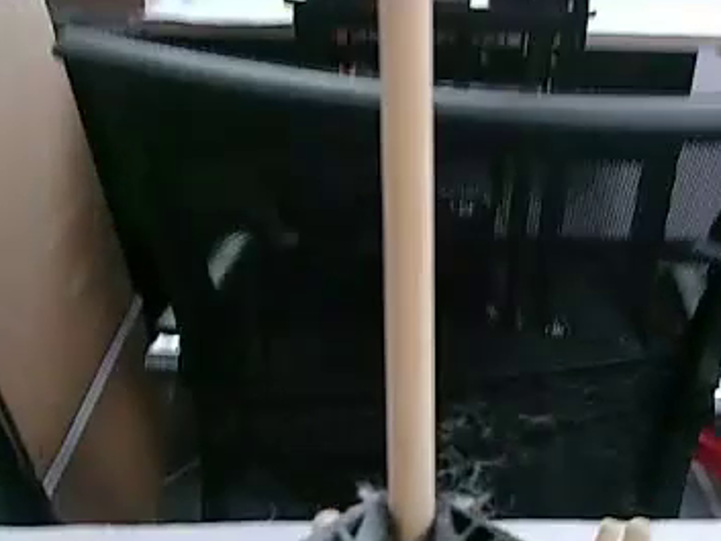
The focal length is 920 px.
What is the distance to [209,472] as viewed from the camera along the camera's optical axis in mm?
832

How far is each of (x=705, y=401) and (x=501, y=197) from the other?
10.07 inches

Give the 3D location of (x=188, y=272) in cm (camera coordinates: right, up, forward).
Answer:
(-12.9, -0.2, 71.7)

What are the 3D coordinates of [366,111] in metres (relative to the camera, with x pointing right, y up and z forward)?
(0.004, 0.097, 0.576)

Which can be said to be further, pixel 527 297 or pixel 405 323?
pixel 527 297

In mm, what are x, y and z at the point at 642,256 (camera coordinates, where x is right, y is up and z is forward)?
(199, 11, 638)

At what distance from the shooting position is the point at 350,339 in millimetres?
717

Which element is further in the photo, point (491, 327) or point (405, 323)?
point (491, 327)

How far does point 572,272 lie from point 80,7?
1.127 m

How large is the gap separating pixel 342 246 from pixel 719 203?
261mm

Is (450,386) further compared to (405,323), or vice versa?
(450,386)

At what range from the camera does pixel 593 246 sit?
0.635 meters

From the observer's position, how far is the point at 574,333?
68.4cm

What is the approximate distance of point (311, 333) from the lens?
0.721 m

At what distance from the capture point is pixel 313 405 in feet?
2.490

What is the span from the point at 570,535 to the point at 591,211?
0.246 metres

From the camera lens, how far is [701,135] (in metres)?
0.553

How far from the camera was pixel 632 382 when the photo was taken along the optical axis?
70.7 centimetres

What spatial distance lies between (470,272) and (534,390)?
124 mm

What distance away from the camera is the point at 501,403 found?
72.4cm

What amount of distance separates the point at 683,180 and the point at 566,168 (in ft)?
0.253
